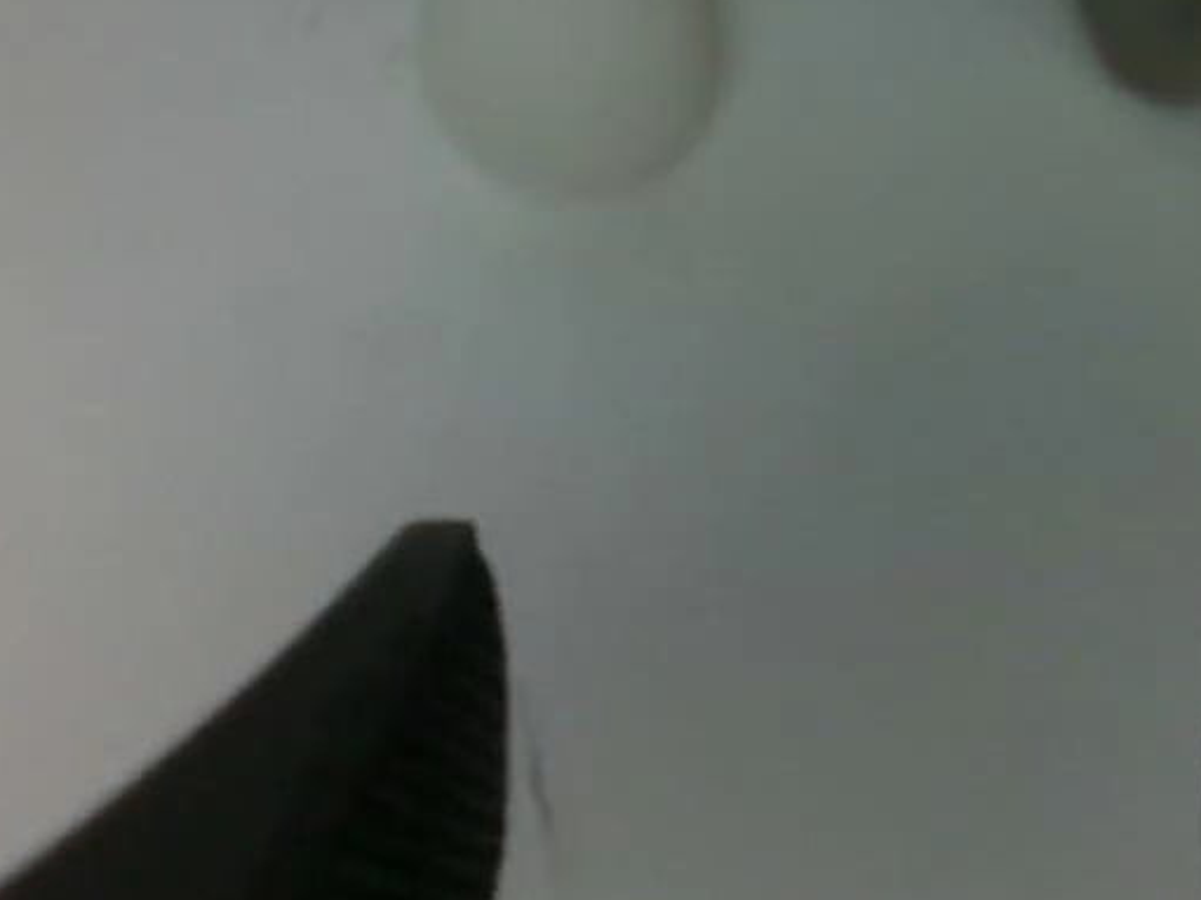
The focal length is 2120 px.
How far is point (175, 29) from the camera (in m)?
0.299
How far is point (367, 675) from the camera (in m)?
0.094
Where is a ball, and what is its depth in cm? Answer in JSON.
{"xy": [572, 15], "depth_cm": 31.3}
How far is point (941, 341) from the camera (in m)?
0.306
